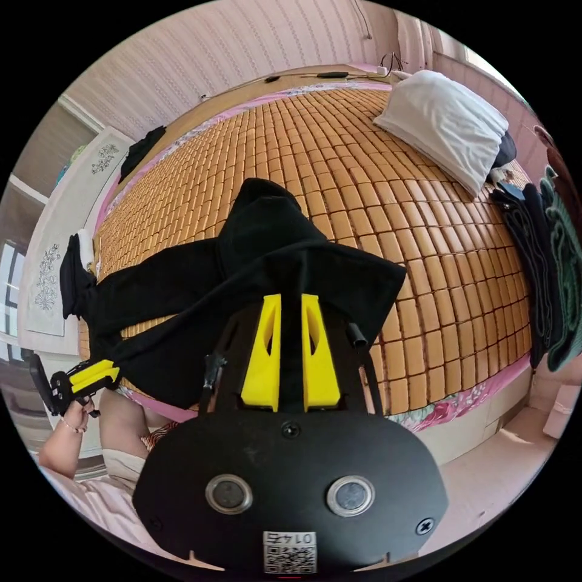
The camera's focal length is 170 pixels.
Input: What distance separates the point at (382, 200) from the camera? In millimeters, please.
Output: 178 mm
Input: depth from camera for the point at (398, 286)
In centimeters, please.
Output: 14.8 cm
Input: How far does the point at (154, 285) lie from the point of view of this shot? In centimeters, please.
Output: 24.5 cm
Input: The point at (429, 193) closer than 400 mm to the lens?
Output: yep
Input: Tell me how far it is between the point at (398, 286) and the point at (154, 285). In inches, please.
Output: 14.2 in
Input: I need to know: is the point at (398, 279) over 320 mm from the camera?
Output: nope
